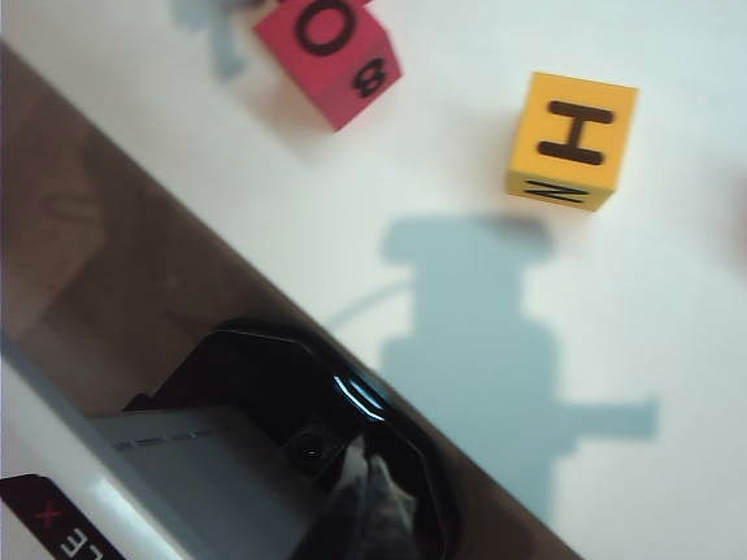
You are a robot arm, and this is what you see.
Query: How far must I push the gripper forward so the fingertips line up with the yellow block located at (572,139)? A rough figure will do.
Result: Roughly 20 centimeters ahead of the tips.
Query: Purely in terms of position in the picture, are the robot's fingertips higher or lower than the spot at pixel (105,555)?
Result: In the picture, the robot's fingertips appear higher than the spot at pixel (105,555).
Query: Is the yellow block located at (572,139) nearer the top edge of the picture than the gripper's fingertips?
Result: Yes.
